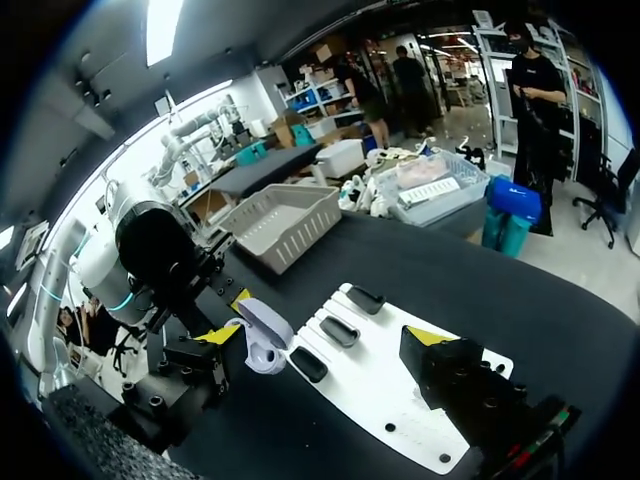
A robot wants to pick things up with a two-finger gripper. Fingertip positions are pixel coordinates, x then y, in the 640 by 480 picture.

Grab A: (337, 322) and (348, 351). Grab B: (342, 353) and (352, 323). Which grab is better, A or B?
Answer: B

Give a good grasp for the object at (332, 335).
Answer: [[331, 349], [353, 323]]

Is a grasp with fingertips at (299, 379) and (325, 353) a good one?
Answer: Yes

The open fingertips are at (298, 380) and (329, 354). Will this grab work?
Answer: Yes

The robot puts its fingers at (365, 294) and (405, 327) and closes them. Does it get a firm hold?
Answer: No

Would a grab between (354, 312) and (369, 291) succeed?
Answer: Yes

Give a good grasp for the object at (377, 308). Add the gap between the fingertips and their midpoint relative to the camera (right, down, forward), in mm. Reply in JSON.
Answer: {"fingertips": [[361, 323], [381, 292]], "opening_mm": 58, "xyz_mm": [69, 82, 292]}

